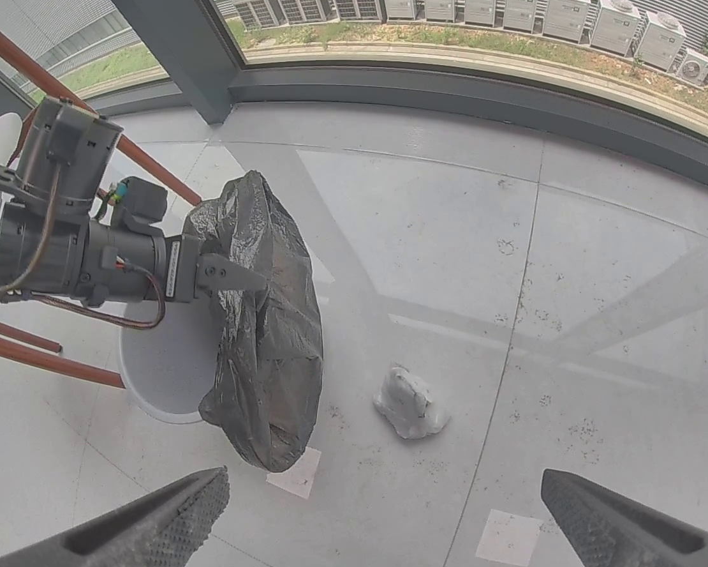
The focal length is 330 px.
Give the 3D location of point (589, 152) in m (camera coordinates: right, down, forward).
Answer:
(0.466, -0.275, 0.551)

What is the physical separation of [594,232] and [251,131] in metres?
0.789

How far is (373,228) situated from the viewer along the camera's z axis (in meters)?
0.604

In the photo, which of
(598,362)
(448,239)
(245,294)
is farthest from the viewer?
(448,239)

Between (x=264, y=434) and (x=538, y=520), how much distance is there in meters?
0.416

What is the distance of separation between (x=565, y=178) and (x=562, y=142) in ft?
0.314

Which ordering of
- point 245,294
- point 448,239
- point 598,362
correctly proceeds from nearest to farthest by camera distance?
point 245,294
point 598,362
point 448,239

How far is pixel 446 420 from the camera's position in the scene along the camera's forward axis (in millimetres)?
446

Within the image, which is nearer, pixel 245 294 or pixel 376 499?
pixel 245 294

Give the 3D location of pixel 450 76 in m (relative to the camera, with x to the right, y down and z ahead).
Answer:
(0.195, -0.444, 0.628)

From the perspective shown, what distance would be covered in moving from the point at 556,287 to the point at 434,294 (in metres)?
0.207

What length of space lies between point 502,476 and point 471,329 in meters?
0.232

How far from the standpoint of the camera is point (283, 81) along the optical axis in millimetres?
745

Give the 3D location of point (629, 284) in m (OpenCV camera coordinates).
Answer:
(0.465, -0.008, 0.452)

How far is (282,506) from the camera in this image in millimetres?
471

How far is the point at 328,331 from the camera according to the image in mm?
559

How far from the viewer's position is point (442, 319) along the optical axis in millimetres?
516

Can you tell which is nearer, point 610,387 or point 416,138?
point 610,387

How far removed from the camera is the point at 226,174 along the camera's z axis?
29.78 inches

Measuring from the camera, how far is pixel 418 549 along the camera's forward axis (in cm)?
39.9

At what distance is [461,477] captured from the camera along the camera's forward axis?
42.4 centimetres

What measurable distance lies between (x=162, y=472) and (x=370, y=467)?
417 millimetres
